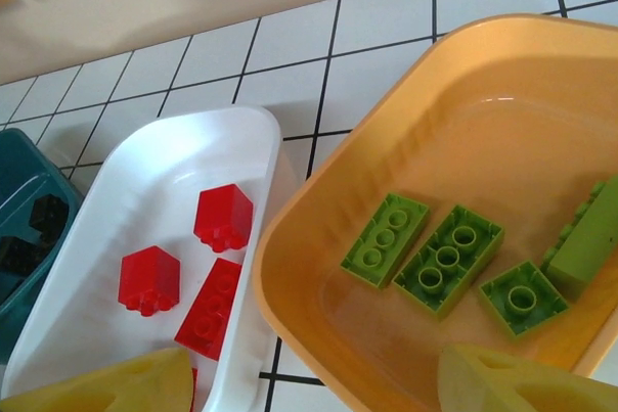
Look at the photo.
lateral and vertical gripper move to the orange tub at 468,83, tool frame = 11.5 cm right and 3.1 cm up
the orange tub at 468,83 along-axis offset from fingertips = 23.4 cm
